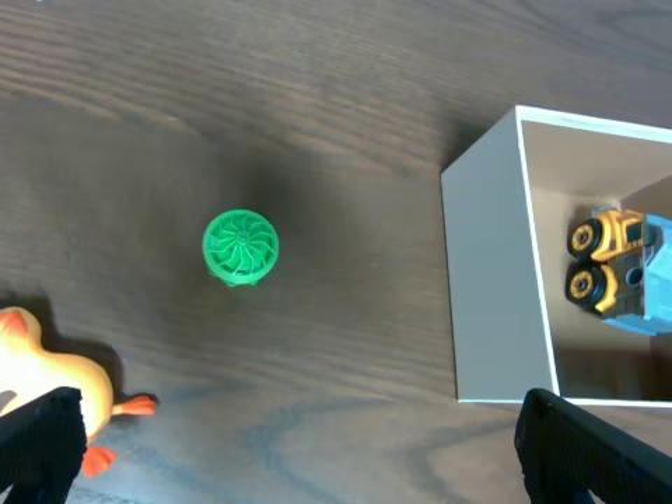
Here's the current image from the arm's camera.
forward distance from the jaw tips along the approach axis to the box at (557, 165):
10.9 inches
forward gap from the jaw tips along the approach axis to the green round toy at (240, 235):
8.2 inches
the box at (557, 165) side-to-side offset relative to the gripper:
right by 8.1 inches
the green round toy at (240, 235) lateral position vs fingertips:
left by 1.4 inches
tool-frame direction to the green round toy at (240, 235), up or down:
down
